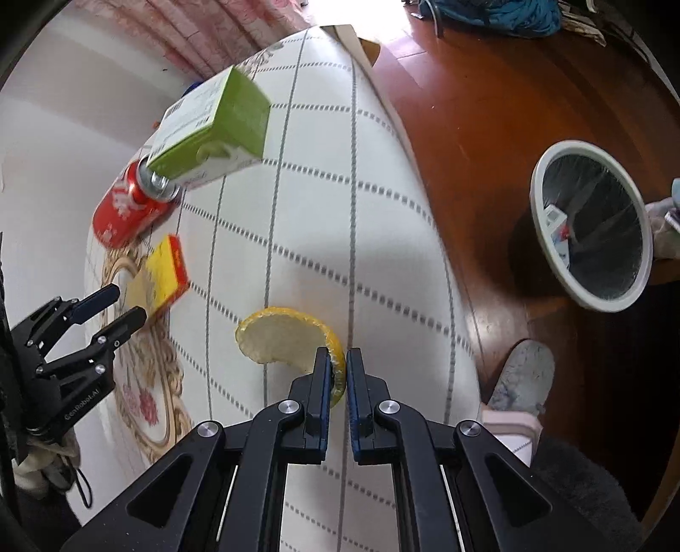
I wonder if the spot at pixel (211,384) is further away from the camera than the yellow citrus peel. Write 1 for yes and 0 for no. Answer: 1
From where the camera stands, is the table at pixel (361,212) or the spot at pixel (197,207) closer? Answer: The table at pixel (361,212).
the spot at pixel (298,221) further than 30 centimetres from cam
Write 1 for yes and 0 for no. Answer: 0
